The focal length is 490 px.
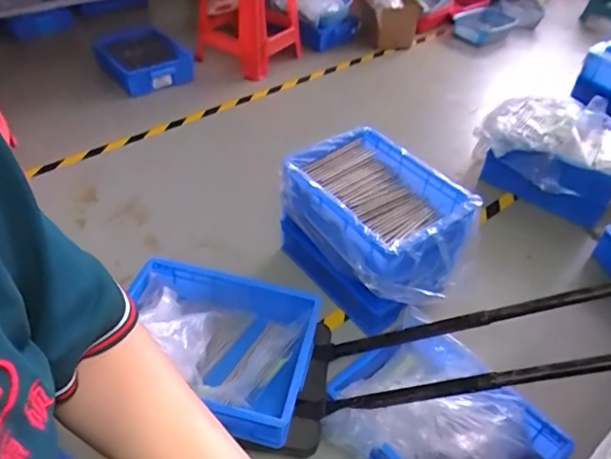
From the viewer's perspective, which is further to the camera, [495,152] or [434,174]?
[495,152]

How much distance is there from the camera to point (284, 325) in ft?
3.517

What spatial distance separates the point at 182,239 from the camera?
61.09 inches

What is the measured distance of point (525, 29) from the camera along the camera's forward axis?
2.162 meters

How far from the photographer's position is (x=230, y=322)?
1.081 metres

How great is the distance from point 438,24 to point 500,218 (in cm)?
88.6

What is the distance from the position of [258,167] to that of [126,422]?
4.586 ft

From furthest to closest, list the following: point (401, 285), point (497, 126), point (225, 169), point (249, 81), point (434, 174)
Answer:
point (249, 81) > point (225, 169) > point (497, 126) > point (434, 174) > point (401, 285)

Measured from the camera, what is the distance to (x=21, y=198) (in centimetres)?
24.5

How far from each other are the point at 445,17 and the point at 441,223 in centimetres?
128.5

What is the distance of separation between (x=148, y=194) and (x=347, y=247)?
80.0cm

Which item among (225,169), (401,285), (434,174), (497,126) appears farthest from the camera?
(225,169)

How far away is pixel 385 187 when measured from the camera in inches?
48.43

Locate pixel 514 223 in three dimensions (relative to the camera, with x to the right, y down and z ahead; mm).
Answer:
(647, -18, 1525)

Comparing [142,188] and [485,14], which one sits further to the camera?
[485,14]

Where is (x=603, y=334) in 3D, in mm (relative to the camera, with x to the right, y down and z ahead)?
(510, 179, 846)

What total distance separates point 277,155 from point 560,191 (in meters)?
0.882

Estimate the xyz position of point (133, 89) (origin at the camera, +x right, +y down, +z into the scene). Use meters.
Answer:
(-0.630, -0.513, 1.807)

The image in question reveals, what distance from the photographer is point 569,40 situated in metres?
1.929

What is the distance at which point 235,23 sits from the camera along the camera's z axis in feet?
6.044

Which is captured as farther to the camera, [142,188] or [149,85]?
[149,85]

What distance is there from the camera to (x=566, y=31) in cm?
185.1

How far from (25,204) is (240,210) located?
4.537ft
